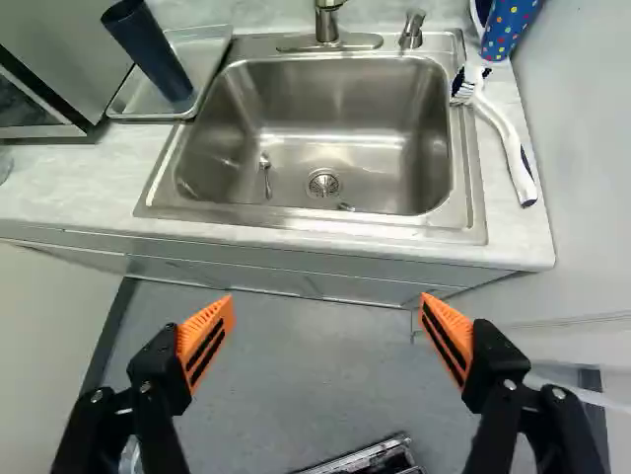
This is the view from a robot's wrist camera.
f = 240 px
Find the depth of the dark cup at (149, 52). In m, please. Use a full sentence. In this image, the depth of the dark cup at (149, 52) is roughly 0.451 meters.
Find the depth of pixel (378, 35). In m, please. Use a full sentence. Pixel (378, 35) appears at a camera distance of 0.555 meters.
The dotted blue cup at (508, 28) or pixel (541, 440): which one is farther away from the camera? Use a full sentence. Between the dotted blue cup at (508, 28) and pixel (541, 440), the greater distance from the camera belongs to the dotted blue cup at (508, 28).
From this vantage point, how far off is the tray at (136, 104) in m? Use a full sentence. The tray at (136, 104) appears at a camera distance of 0.562 meters.
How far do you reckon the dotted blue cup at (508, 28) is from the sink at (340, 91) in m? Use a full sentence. A string stretched from the dotted blue cup at (508, 28) to the sink at (340, 91) would measure 0.360 meters.
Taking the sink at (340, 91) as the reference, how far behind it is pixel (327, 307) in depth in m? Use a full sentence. Relative to the camera, pixel (327, 307) is deeper than the sink at (340, 91) by 0.575 meters.
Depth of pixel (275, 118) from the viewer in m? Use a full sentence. Judging by eye, pixel (275, 118) is 0.716 meters from the camera.
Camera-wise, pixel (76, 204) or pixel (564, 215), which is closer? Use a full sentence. Of pixel (76, 204) and pixel (564, 215), the shallower in depth is pixel (564, 215).
